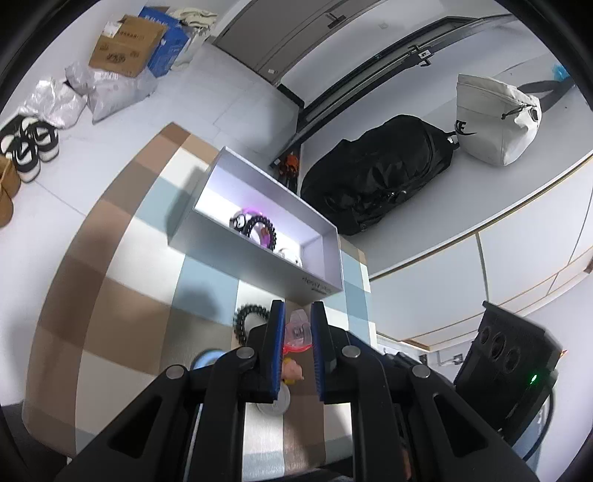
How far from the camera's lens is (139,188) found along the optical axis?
182 millimetres

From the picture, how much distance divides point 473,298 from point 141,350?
101.0 cm

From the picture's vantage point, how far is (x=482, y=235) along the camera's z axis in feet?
1.357

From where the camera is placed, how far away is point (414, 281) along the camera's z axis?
599mm

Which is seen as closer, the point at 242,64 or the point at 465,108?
the point at 465,108

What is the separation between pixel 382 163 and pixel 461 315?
0.861 metres

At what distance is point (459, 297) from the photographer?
2.262ft

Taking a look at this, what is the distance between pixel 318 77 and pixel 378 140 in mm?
1962

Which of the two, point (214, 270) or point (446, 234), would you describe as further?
point (446, 234)

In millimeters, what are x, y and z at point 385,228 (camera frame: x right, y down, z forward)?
(249, -68, 599)

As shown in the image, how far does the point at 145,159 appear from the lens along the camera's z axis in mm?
197

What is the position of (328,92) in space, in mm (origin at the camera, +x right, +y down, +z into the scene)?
(301, -1497, 1738)

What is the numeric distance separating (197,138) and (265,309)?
0.813 feet

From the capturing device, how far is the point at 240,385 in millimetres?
63

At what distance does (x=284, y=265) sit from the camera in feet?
0.683

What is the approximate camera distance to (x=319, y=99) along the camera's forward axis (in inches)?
70.98
